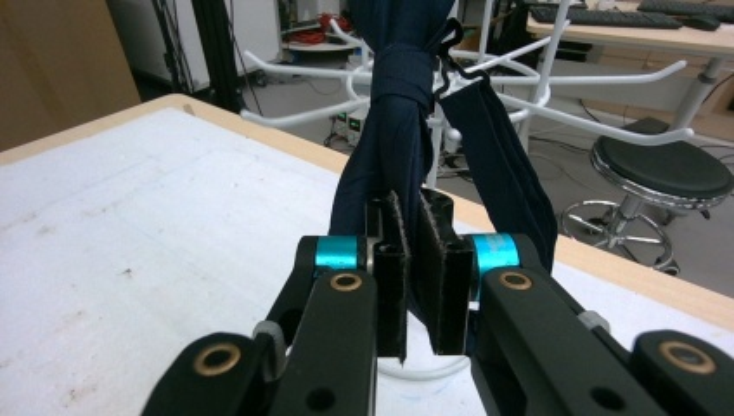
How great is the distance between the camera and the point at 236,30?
228.8cm

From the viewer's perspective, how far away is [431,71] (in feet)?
0.368

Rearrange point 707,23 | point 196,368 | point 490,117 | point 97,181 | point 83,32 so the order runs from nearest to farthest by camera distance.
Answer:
1. point 196,368
2. point 490,117
3. point 97,181
4. point 707,23
5. point 83,32

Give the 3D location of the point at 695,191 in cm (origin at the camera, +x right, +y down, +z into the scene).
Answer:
(76.5, -3.7, 86.9)

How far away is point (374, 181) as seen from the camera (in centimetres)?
11.4

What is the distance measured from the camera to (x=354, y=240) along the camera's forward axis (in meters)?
0.090

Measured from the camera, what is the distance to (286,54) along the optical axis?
9.260 feet

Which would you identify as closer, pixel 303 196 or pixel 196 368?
pixel 196 368

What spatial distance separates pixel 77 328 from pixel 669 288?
1.770 feet

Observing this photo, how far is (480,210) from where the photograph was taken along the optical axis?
0.453m

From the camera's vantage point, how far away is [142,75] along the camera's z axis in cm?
224.1

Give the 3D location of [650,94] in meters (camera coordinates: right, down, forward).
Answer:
(1.170, -0.466, 1.540)

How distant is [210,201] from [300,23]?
2770mm

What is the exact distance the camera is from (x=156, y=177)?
0.475m

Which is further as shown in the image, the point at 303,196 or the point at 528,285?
the point at 303,196

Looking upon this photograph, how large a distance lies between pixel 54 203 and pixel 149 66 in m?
2.105

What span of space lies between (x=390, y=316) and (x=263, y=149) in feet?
1.588
